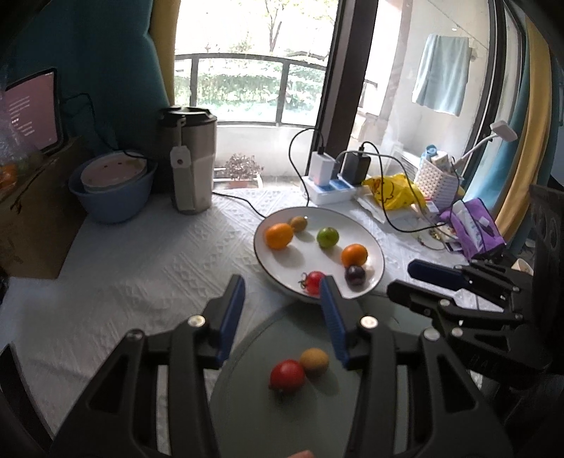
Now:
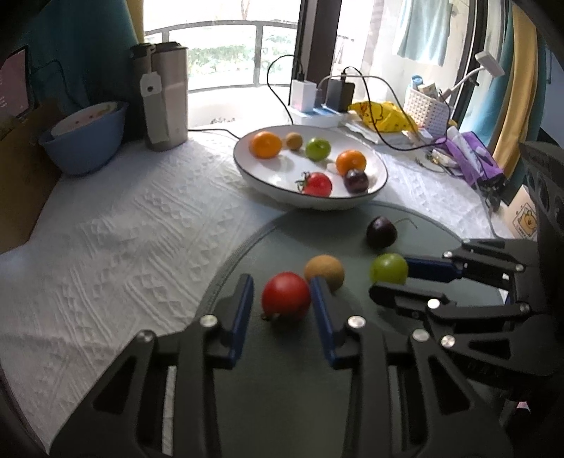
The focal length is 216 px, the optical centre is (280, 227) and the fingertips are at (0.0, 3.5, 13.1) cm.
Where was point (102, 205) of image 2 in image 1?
[133, 265]
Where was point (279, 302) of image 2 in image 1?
[282, 382]
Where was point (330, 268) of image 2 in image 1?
[318, 362]
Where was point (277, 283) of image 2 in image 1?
[282, 367]
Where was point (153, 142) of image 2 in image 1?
[180, 209]
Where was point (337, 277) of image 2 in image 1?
[323, 367]
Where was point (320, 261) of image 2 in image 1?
[312, 354]
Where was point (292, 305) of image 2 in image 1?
[292, 385]
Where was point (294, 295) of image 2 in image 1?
[294, 377]
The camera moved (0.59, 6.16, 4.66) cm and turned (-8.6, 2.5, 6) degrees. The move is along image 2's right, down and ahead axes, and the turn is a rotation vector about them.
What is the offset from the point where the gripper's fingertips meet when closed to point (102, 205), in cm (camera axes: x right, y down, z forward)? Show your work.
In image 1: (133, 265)
Lens distortion: too large to triangulate
Depth by eye ≈ 18.4 cm
Right of the camera ≈ -20.3 cm
Down from the camera ≈ -2.5 cm
From the fingertips = (right, down, depth) − fingertips = (-20.3, -2.5, 18.4) − (0.0, 3.5, 13.1) = (-20.3, -6.0, 5.3) cm
Would closing now pinch that exact spot? no
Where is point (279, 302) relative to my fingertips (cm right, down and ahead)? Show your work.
In image 1: (282, 382)
Lens distortion: too large to triangulate
Depth by eye ≈ 11.4 cm
Right of the camera ≈ -0.1 cm
Down from the camera ≈ 4.2 cm
From the fingertips = (right, down, depth) − fingertips = (-0.1, 4.2, 11.4) − (0.0, 3.5, 13.1) = (-0.1, 0.7, -1.7) cm
Would closing now pinch that exact spot? yes
